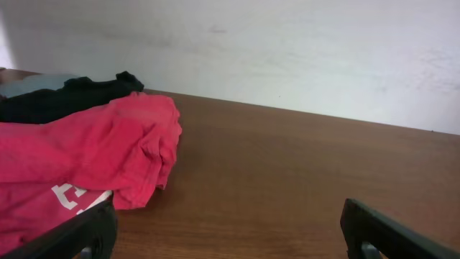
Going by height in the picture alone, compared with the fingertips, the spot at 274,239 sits lower.
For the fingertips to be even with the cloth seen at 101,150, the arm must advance 18 cm.
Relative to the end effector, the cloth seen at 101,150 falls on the left.
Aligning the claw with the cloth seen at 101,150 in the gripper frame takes 16 cm left and 8 cm down.
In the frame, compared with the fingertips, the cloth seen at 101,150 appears higher.
